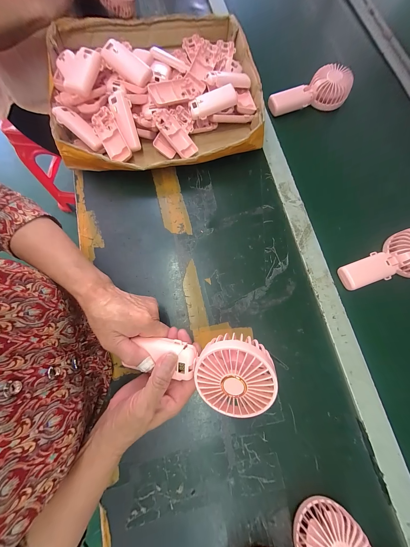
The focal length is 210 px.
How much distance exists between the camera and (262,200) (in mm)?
415

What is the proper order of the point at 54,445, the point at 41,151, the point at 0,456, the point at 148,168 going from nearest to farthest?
the point at 0,456 < the point at 54,445 < the point at 148,168 < the point at 41,151

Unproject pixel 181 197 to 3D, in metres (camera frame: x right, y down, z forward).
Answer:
(-0.047, -0.152, 0.413)

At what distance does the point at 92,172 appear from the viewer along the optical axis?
1.351 feet

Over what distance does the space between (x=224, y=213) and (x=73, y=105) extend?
35.5 cm

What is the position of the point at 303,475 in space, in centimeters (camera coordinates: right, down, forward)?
(14.6, 29.8, 30.2)

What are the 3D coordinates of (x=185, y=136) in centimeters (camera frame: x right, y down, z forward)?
(-3.9, -27.3, 41.0)

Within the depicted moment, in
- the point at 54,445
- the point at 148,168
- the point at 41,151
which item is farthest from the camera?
the point at 41,151

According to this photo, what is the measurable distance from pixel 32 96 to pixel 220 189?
68.9 centimetres

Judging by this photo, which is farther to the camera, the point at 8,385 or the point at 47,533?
the point at 47,533

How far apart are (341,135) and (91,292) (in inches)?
26.42

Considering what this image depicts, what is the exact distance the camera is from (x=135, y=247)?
14.95 inches

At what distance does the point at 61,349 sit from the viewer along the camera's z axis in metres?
0.23

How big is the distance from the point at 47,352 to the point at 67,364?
0.03 meters

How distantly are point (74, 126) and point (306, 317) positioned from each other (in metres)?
0.55

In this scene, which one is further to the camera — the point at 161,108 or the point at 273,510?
the point at 161,108

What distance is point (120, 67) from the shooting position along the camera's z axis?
402 mm

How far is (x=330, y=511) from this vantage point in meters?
0.27

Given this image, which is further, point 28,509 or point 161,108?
point 161,108

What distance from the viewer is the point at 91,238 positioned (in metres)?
0.38

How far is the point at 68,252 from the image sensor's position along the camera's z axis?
26.1 cm

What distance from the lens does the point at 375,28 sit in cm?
57.5

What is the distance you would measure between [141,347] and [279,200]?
0.37 m
